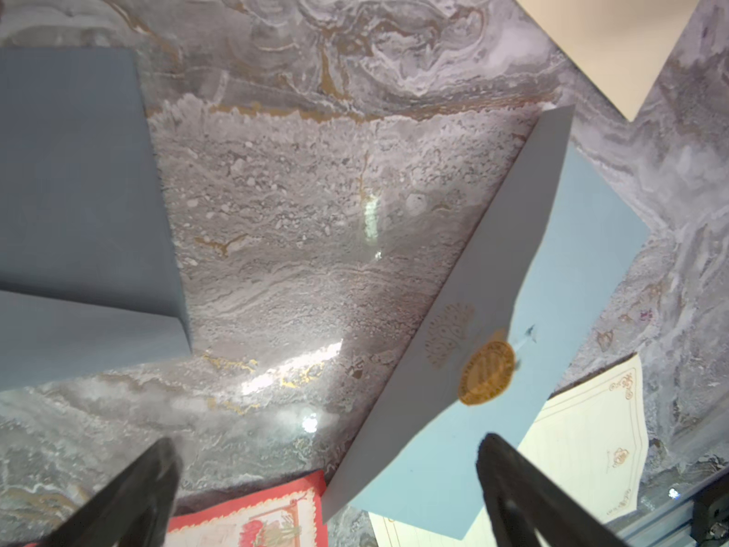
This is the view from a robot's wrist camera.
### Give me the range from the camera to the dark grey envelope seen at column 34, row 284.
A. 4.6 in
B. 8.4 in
A

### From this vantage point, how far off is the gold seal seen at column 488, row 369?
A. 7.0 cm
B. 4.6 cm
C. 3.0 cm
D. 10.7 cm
D

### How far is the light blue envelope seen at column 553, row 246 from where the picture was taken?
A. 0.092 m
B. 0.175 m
B

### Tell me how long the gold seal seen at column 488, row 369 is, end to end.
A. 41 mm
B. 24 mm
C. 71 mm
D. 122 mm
B

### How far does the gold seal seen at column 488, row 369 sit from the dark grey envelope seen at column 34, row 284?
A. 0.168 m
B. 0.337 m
A

